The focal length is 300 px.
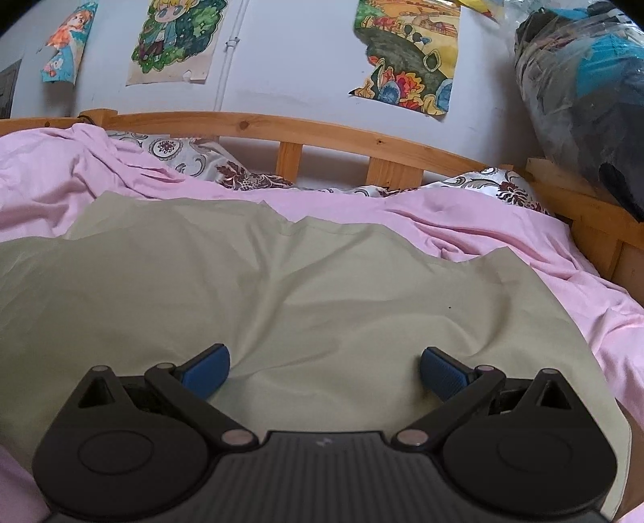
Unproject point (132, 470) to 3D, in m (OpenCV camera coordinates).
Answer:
(-0.037, 0.036, 0.039)

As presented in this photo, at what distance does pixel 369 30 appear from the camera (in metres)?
0.527

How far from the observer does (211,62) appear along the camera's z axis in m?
0.553

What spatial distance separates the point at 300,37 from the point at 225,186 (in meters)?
0.420

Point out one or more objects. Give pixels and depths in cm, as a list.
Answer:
- patterned floral cover [241, 181]: 55.0 cm
- wooden bed rail [322, 133]: 57.2 cm
- pink sheet [483, 225]: 38.2 cm

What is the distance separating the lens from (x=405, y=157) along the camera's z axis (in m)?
0.587

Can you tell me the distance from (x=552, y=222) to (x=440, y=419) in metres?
0.487

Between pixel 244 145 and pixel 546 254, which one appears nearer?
pixel 546 254

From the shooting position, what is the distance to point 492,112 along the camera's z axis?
59.3 centimetres

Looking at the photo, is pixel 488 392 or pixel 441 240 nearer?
pixel 488 392

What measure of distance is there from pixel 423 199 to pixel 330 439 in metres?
0.494

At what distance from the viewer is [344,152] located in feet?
1.946

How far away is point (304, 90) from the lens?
59.5 cm

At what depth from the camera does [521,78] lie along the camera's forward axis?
0.445m

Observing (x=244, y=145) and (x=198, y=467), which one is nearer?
(x=198, y=467)

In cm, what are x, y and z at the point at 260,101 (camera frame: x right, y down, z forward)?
(-15.8, -42.0, 60.4)

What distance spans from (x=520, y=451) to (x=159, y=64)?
2.996 ft

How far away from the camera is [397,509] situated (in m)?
0.037
